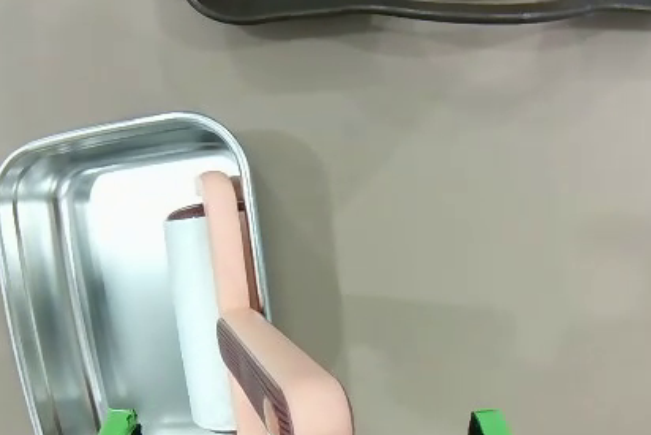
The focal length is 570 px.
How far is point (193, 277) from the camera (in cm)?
24.4
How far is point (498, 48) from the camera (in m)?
0.262
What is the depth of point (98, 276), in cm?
29.8
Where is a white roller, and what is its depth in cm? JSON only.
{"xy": [191, 276], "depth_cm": 24.4}
